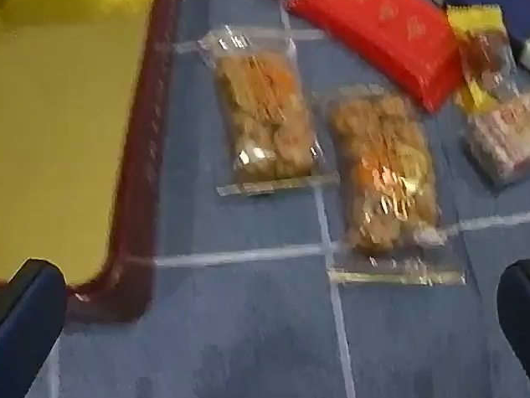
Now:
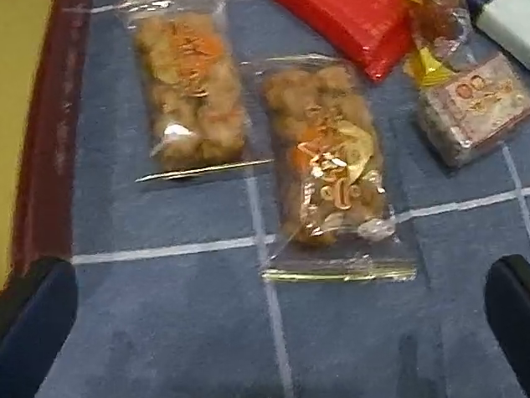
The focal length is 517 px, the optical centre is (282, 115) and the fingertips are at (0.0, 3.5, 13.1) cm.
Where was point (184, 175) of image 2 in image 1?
[261, 190]
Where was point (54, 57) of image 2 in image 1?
[148, 85]
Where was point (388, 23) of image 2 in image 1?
[440, 60]
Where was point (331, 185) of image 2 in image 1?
[389, 197]
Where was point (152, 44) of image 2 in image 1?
[233, 77]
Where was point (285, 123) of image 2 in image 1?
[349, 146]
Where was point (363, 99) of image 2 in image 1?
[419, 126]
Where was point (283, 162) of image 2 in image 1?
[348, 179]
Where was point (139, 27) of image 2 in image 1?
[220, 61]
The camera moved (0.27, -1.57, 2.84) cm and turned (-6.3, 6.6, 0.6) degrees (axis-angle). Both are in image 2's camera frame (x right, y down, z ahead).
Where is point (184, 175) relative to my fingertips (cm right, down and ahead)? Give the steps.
Same point in image 1: (261, 190)
Lens distortion: small
With the camera's turn undone = (261, 190) rotated by (6.3, -6.6, -0.6) degrees = (202, 134)
Disparity in y = 134 − 175 = -41 px
Pixels from centre = 134 − 115 = 19 px
Depth = (focal length × move down − pixels from centre × move ahead) / disparity = (517 × (-1.57) − 19 × 2.84) / (-41) = (-811.69 − 53.96) / (-41) = -865.65 / (-41) = 21.1 cm
Right of the camera = (x − centre x) × depth / focal length = (184 − 282) × 21.1 / 517 = -4.0 cm
Down from the camera = (y − centre y) × depth / focal length = (175 − 115) × 21.1 / 517 = 2.4 cm
Offset = (right, down, depth) − fingertips = (-4.0, 2.4, 21.1) − (0.0, 3.5, 13.1) = (-4.0, -1.1, 8.0) cm
Is that point where the fingertips would close? no
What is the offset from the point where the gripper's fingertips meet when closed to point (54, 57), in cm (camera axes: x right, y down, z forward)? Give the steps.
Same point in image 1: (148, 85)
Lens distortion: too large to triangulate
Depth ≈ 18.7 cm
Right of the camera ≈ -8.9 cm
Down from the camera ≈ -2.3 cm
Offset = (right, down, depth) − fingertips = (-8.9, -2.3, 18.7) − (0.0, 3.5, 13.1) = (-8.9, -5.8, 5.6) cm
Is that point where the fingertips would close? no
